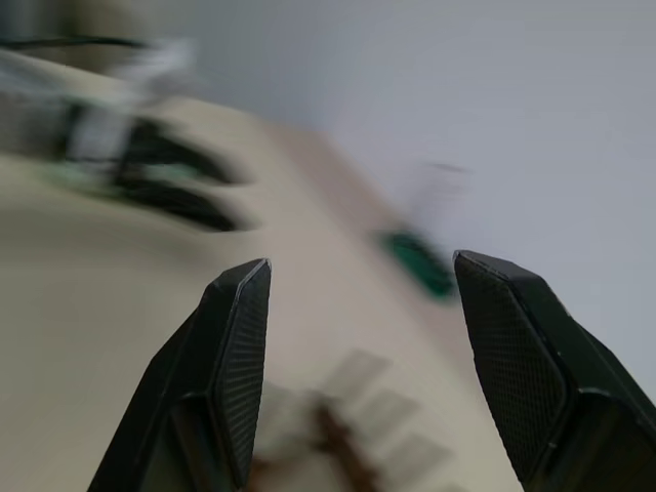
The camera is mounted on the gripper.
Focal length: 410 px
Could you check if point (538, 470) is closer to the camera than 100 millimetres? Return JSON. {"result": true}
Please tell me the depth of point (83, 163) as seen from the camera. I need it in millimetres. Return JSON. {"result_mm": 280}
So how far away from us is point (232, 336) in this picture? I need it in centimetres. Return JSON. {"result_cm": 6.8}
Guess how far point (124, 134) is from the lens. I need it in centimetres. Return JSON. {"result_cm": 28.2}
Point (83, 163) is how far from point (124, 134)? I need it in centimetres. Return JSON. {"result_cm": 3.5}
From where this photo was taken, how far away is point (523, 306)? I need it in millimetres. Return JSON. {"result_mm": 71}
